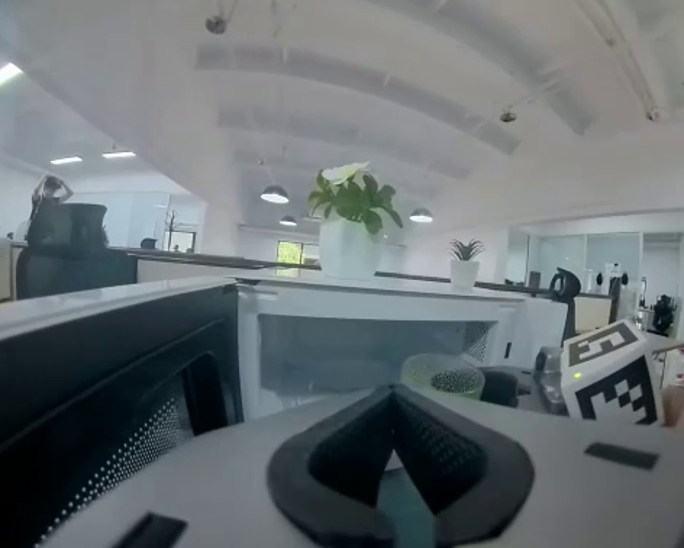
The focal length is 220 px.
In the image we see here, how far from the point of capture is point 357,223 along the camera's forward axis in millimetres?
247

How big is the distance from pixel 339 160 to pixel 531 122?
11.564ft

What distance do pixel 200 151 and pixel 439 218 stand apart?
17.246 ft

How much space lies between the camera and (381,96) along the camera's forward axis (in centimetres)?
271.1

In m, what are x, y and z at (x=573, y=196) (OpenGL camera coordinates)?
(3.555, 1.266, -2.140)

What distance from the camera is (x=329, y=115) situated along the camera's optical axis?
326.3 cm

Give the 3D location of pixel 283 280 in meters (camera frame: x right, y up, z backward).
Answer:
(-0.051, -0.006, -0.192)

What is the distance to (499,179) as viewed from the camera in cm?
333.8

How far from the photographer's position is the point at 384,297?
0.20 m

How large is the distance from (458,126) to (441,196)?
1.98 metres

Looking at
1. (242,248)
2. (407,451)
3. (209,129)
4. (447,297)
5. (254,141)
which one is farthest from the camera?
(242,248)

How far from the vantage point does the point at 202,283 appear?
12.8cm

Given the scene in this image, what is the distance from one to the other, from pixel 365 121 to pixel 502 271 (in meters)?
3.81

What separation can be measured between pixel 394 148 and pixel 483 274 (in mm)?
3103

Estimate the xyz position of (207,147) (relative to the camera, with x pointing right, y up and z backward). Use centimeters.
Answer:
(-266.1, 238.0, -368.3)

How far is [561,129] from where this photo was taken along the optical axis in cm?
184.3

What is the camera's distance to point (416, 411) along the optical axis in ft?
0.26

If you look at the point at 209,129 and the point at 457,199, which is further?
the point at 457,199

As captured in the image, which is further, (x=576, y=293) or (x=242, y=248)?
(x=242, y=248)

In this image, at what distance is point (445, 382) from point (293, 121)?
4418mm

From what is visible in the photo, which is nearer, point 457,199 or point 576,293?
point 576,293

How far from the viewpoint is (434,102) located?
256.7cm

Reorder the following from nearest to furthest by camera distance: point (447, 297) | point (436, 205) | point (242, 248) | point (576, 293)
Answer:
1. point (447, 297)
2. point (576, 293)
3. point (436, 205)
4. point (242, 248)
